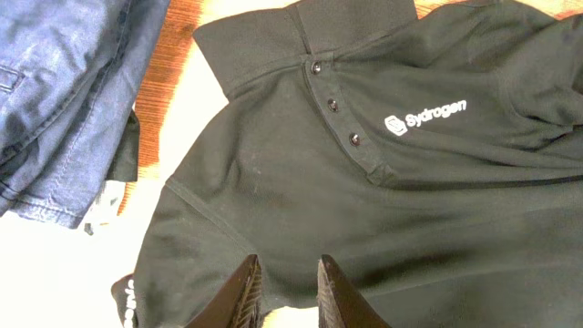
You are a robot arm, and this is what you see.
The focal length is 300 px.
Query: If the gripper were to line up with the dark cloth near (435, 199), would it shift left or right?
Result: Right
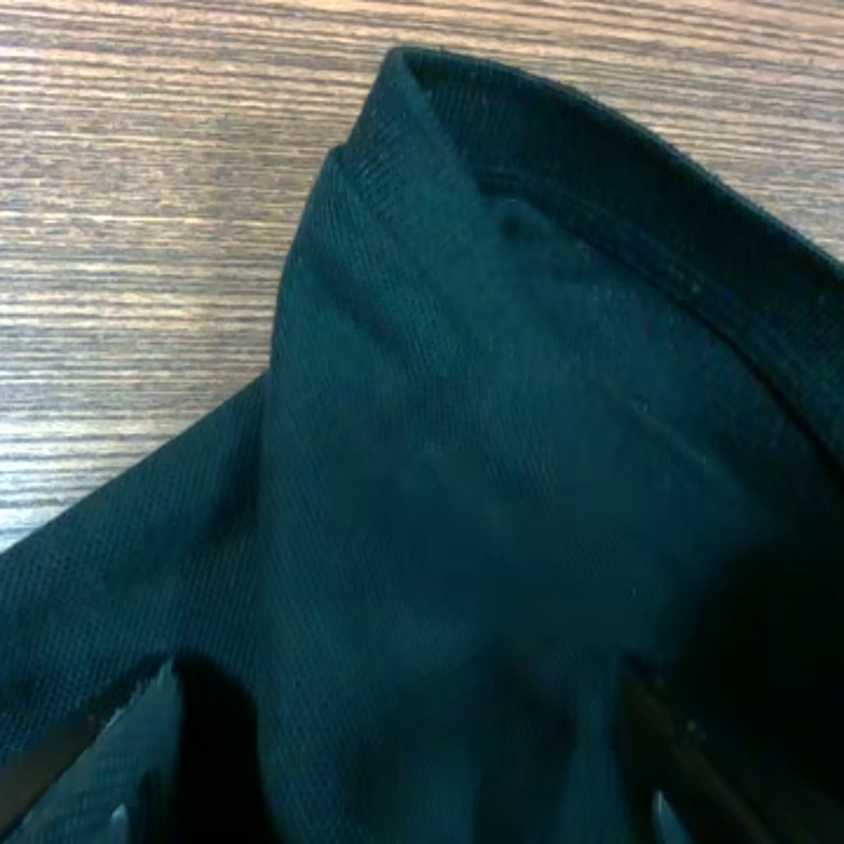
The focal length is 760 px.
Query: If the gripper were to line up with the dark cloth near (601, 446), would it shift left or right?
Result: Right
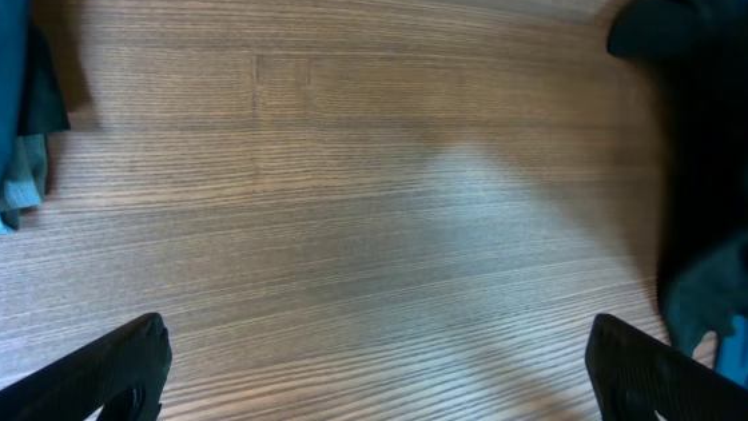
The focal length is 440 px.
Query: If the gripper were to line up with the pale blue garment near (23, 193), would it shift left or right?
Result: Left
